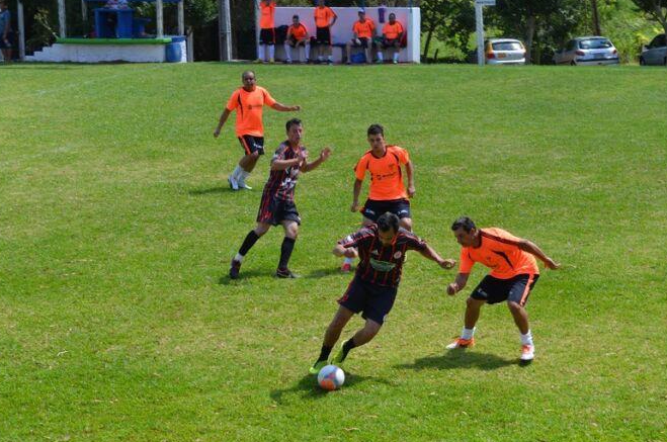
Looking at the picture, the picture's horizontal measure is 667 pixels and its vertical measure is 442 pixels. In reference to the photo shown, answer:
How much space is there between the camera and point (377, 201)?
1407 centimetres

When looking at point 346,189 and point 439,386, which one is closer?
point 439,386

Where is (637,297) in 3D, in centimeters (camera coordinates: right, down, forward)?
(383, 97, 1305)

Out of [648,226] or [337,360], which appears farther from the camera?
[648,226]

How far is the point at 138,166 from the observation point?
21.1m

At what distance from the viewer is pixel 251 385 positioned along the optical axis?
34.0 feet

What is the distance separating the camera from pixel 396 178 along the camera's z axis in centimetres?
1397

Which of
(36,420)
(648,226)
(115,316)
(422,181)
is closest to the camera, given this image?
(36,420)

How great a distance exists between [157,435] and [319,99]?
60.6ft

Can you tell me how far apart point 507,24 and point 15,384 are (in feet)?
135

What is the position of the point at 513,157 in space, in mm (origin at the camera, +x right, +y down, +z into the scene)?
(3761, -1331, 21609)

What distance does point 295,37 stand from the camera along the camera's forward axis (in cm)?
3485

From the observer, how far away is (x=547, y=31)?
5002 centimetres

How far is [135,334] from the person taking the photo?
11.9 meters

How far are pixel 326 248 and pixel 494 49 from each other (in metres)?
26.8

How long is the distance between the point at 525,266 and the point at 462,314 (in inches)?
74.0

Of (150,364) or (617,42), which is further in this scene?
(617,42)

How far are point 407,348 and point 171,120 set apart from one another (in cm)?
1468

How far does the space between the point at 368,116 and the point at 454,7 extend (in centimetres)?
2831

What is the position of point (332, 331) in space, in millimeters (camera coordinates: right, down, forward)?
(-10, 1107, 10398)

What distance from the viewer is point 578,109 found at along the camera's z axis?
25772 mm

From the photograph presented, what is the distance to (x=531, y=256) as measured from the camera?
11.1 m

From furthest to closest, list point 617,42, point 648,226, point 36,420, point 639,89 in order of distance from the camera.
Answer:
point 617,42 > point 639,89 > point 648,226 > point 36,420
